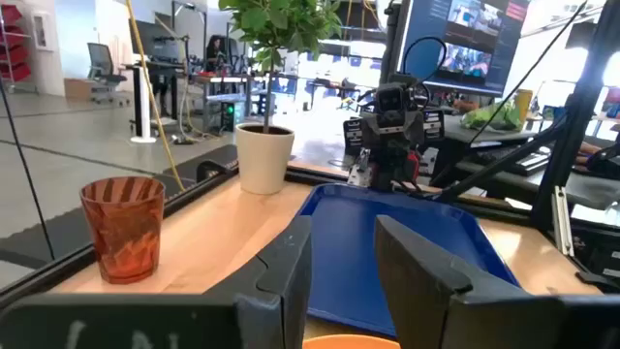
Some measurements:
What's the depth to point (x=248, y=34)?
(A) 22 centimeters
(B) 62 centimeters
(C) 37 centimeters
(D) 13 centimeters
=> (B)
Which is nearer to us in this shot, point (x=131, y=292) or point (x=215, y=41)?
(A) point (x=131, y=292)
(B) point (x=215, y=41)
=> (A)
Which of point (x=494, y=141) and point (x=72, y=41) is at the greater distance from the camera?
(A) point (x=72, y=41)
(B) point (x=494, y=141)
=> (A)
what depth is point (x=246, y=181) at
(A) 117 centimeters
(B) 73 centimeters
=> (B)
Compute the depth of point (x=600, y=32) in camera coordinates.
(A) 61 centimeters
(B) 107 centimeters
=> (A)
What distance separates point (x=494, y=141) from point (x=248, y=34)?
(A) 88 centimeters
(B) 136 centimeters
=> (A)
